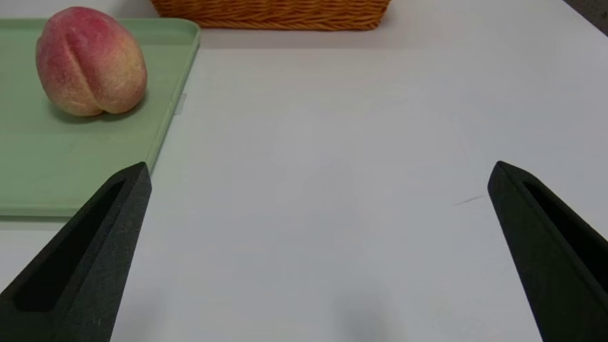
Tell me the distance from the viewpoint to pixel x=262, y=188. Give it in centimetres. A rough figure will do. Close to 28 cm.
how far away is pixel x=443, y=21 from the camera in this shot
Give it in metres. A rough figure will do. The depth is 0.49 m.
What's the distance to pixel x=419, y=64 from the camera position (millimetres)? About 411 mm.
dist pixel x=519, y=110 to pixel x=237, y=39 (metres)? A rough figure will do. approx 0.26 m
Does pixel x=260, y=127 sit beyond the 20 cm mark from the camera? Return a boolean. True
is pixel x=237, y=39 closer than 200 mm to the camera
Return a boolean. False
